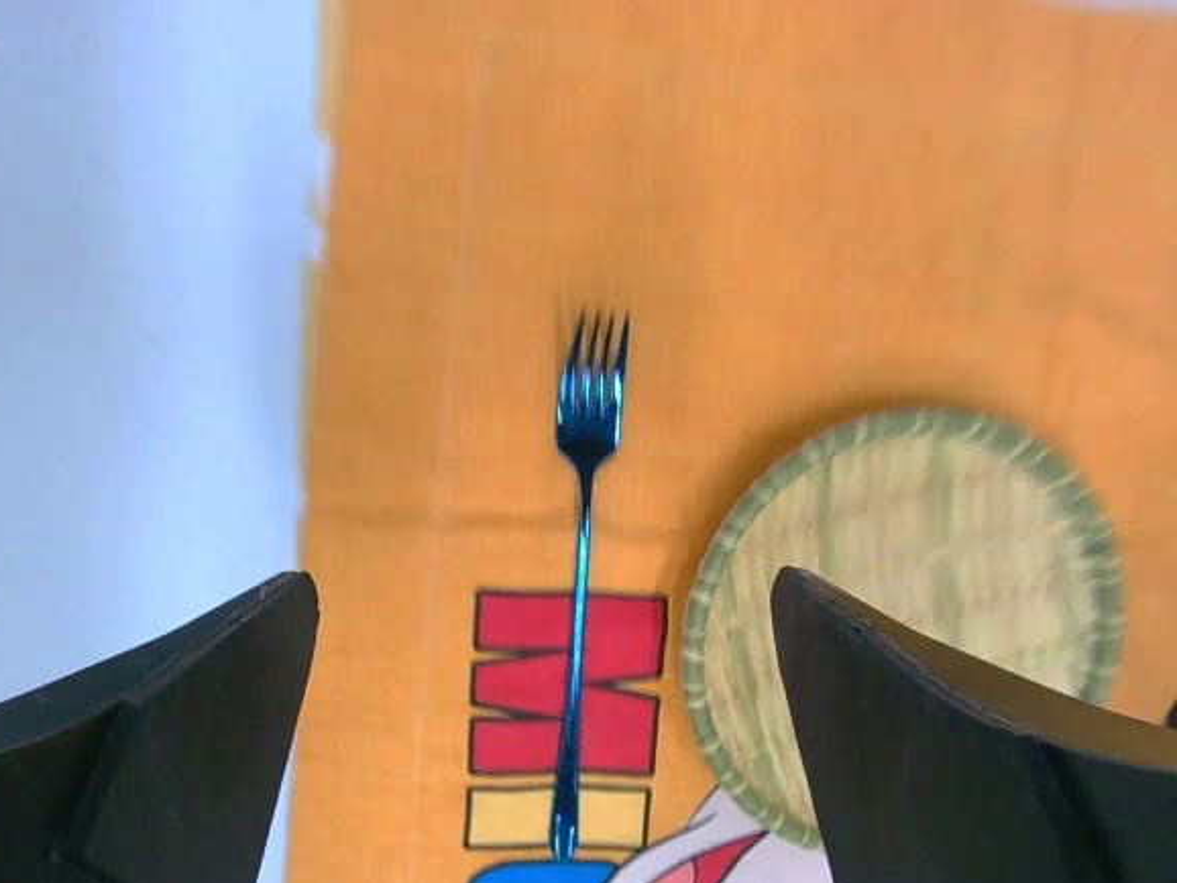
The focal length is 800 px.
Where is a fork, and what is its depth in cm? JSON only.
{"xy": [591, 391], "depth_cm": 29.2}
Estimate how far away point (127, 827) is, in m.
0.084
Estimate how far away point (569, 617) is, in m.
0.303
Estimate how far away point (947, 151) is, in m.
0.293
